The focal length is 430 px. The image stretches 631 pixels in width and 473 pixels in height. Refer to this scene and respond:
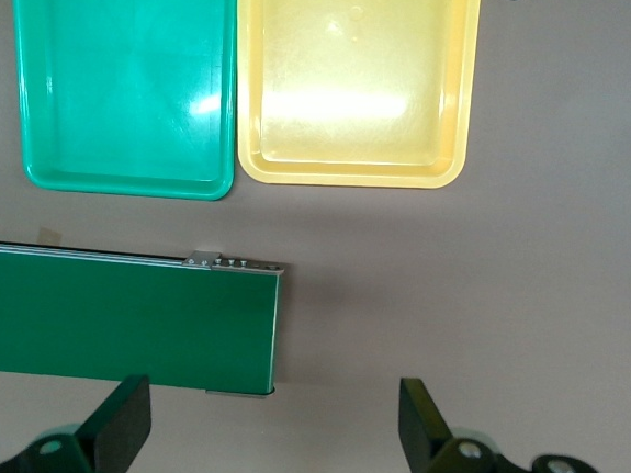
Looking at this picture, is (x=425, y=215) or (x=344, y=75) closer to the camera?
(x=344, y=75)

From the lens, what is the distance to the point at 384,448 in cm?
59.9

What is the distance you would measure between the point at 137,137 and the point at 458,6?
405mm

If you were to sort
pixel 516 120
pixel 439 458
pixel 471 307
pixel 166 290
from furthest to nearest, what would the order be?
1. pixel 471 307
2. pixel 516 120
3. pixel 166 290
4. pixel 439 458

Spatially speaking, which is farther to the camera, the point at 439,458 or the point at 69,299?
the point at 69,299

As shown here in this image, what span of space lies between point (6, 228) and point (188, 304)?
0.895 feet

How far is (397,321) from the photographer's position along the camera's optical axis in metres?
0.56

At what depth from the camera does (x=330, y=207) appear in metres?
0.53

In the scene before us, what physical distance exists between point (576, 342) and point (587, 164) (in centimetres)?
23.6

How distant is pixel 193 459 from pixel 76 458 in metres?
0.58

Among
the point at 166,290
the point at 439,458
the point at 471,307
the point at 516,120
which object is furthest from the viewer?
the point at 471,307

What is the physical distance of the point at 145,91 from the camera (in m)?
0.50

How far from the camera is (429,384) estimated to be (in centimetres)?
58.1

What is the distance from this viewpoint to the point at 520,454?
603 millimetres

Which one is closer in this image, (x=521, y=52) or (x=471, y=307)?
(x=521, y=52)

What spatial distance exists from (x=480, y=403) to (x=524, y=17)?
0.49m

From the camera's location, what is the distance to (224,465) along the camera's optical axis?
0.60 meters

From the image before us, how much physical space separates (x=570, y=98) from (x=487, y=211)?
0.16m

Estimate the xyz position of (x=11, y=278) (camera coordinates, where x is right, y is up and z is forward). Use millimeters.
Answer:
(-349, -48, 476)

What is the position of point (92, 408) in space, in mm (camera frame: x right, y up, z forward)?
(-312, -241, 585)

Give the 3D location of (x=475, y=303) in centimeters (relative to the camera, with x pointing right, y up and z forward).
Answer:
(20.9, -8.7, 55.9)

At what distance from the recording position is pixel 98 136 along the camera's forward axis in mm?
514

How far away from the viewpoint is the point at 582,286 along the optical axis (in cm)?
55.5
